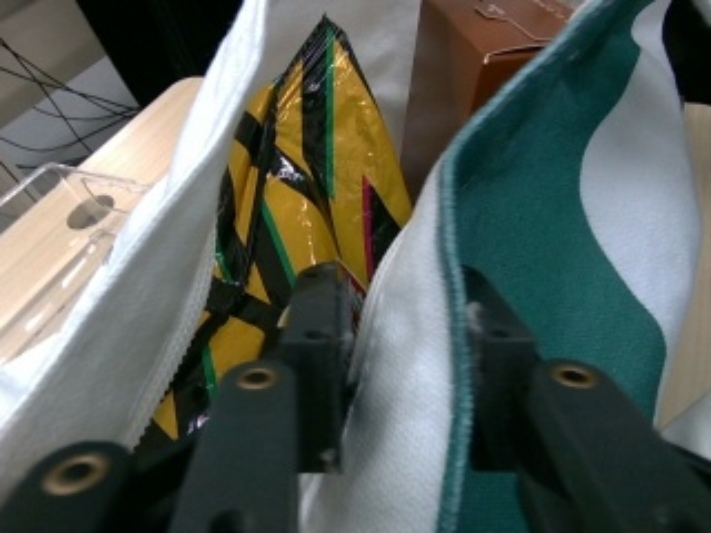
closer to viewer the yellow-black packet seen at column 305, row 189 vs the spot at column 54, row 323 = The yellow-black packet seen at column 305, row 189.
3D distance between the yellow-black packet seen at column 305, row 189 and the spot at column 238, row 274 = 3.8 cm.
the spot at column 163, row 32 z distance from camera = 124.5 cm.
